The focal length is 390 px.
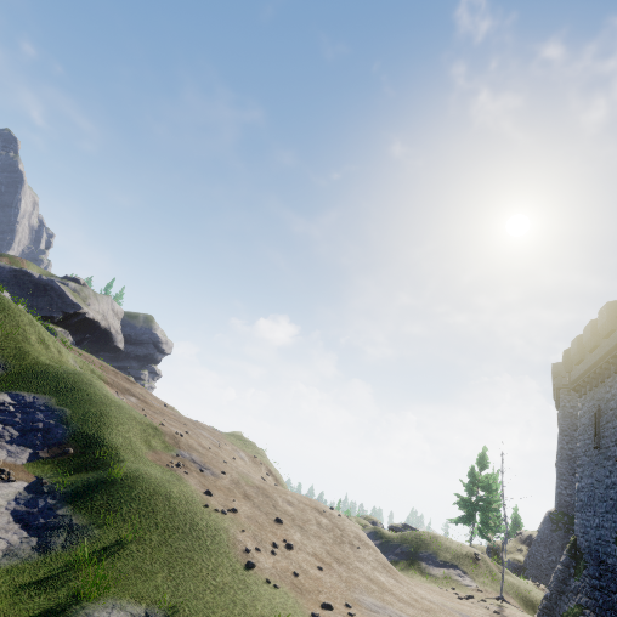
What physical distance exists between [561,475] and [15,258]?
276 ft

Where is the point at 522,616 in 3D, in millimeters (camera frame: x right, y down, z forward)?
(10922, 15732, 18646)

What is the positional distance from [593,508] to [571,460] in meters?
24.3

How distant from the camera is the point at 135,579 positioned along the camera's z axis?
28.5ft

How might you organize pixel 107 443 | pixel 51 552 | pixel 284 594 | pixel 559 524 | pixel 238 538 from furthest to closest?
pixel 559 524 → pixel 107 443 → pixel 238 538 → pixel 284 594 → pixel 51 552

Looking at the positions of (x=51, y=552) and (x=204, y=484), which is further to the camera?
(x=204, y=484)

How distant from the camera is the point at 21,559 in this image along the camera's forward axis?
8.61m

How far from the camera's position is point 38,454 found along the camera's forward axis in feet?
45.0

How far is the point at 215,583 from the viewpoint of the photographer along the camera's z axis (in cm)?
930

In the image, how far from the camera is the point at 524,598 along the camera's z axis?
24621 millimetres

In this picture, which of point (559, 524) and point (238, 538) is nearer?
point (238, 538)

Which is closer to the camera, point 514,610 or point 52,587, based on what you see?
point 52,587

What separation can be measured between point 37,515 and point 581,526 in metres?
28.7

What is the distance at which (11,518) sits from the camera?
32.9 feet

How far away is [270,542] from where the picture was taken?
12.7 meters

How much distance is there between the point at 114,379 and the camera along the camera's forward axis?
28804mm

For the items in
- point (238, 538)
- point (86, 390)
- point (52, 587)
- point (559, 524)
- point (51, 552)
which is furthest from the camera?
point (559, 524)

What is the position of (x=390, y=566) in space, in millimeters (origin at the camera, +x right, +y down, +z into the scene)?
(3588, 11319, 16298)

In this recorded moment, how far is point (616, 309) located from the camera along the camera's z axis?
73.5 ft

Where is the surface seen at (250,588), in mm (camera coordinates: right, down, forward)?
(-1454, 7117, 9544)

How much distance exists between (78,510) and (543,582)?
45.3 m

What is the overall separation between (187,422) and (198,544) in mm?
16754

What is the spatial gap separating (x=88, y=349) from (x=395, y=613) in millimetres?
76958
